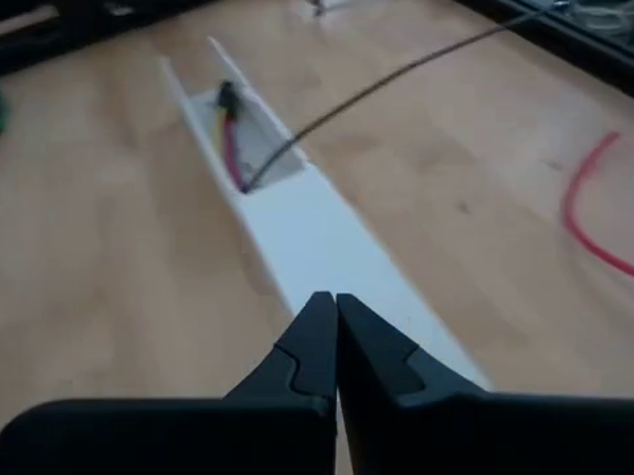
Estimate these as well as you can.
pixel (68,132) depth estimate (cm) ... 39.0
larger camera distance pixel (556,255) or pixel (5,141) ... pixel (5,141)
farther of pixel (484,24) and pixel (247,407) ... pixel (484,24)
